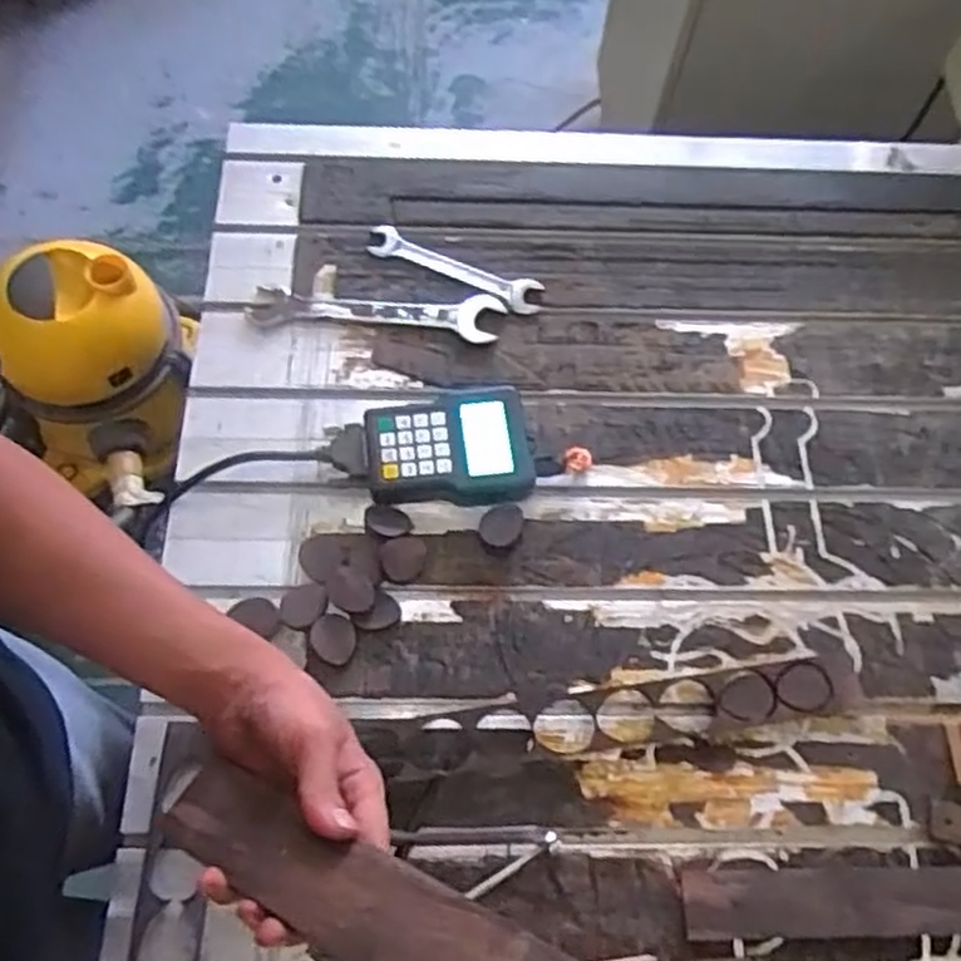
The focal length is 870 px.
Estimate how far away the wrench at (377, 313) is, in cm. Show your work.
Edge pixels: (250, 305), (505, 314)
Real size across the line of sight: about 25.9 cm
Size in the image = sqrt((505 - 250)^2 + (314 - 305)^2) = 255 px
Depth = focal length * real size / size in the image = 870 * 25.9 / 255 = 88.4 cm
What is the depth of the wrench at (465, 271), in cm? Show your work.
Edge pixels: (368, 245), (541, 309)
Real size across the line of sight: about 19.3 cm
Size in the image = sqrt((541 - 368)^2 + (309 - 245)^2) = 184 px
Depth = focal length * real size / size in the image = 870 * 19.3 / 184 = 91.3 cm
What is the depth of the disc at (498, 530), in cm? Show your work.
Edge pixels: (477, 527), (523, 527)
Real size across the line of sight: about 4.1 cm
Size in the image = 523 - 477 = 46 px
Depth = focal length * real size / size in the image = 870 * 4.1 / 46 = 77.5 cm
